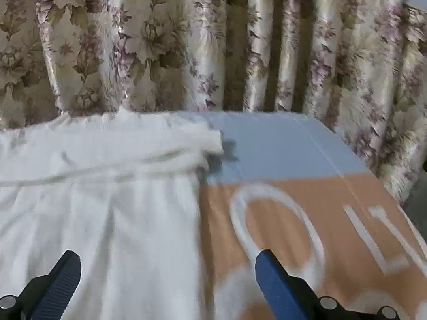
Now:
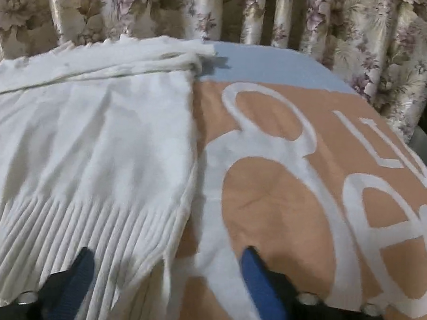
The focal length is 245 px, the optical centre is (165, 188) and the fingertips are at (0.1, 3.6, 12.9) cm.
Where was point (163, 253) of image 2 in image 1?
out of view
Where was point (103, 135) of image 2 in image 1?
[110, 276]
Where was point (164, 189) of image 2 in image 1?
out of view
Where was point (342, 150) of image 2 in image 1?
[348, 267]
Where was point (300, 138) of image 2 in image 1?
[308, 264]
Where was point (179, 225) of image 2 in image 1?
out of view
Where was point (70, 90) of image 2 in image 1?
[71, 199]
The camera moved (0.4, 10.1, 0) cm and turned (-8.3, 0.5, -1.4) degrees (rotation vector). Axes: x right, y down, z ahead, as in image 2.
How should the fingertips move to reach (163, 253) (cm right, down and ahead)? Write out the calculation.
Same point in image 1: out of view, so can't triangulate
Depth ≈ 13.6 cm
Right of the camera = (x − centre x) × depth / focal length = (163 − 165) × 13.6 / 245 = -0.1 cm
Down from the camera = (y − centre y) × depth / focal length = (253 − 188) × 13.6 / 245 = 3.6 cm
From the fingertips = (right, down, depth) − fingertips = (-0.1, 3.6, 13.6) − (0.1, 3.6, 12.9) = (-0.2, 0.0, 0.7) cm
Between the fingers? maybe
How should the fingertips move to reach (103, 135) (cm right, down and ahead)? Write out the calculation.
Same point in image 1: (110, 276)
Lens distortion: too large to triangulate
Depth ≈ 21.7 cm
Right of the camera ≈ -5.7 cm
Down from the camera ≈ -4.8 cm
From the fingertips = (right, down, depth) − fingertips = (-5.7, -4.8, 21.7) − (0.1, 3.6, 12.9) = (-5.8, -8.4, 8.8) cm
Between the fingers? no
